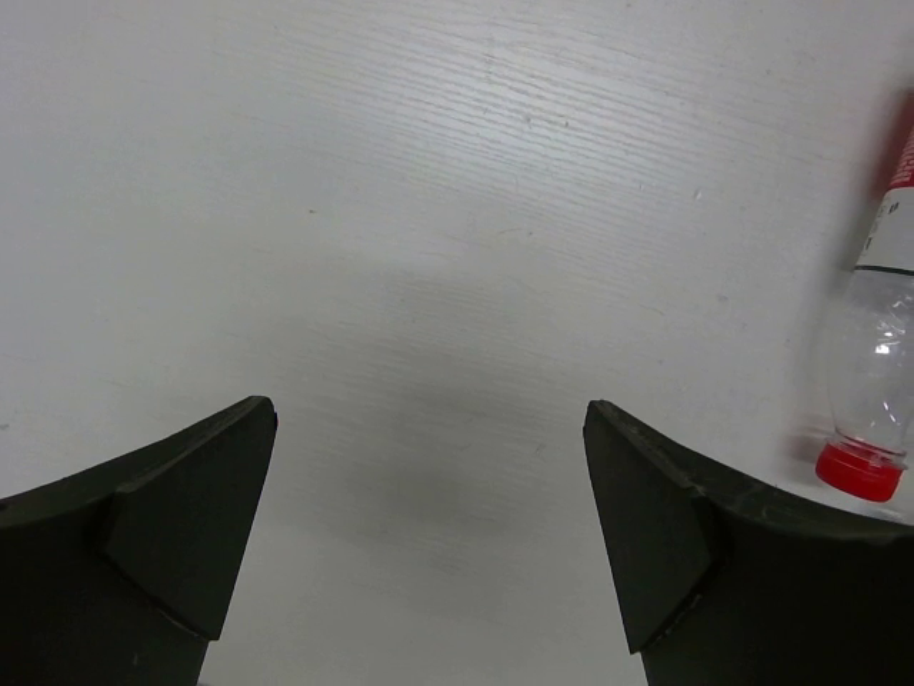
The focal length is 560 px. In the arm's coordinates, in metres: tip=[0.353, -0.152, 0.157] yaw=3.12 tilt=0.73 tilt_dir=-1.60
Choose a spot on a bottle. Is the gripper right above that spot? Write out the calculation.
Bottle: at (871, 346)
Spot straight below the gripper: (437, 337)
Gap right in the picture ≈ 0.204 m
Gap up in the picture ≈ -0.001 m
Picture right, in the arm's axes = (cos(yaw), sin(yaw)) = (cos(3.12), sin(3.12)) = (-1.000, 0.022)
Picture up, in the arm's axes = (-sin(yaw), cos(yaw)) = (-0.022, -1.000)
Move = gap right × picture right + gap up × picture up = 0.204 × (-1.000, 0.022) + (-0.001) × (-0.022, -1.000) = (-0.204, 0.005) m
Target = tip + move = (0.353, -0.152) + (-0.204, 0.005) = (0.149, -0.147) m
Distance to move = √((-0.204)² + 0.005²) = 0.204 m
Lined up (within 0.02 m)? 0.204 ≥ 0.02, so no
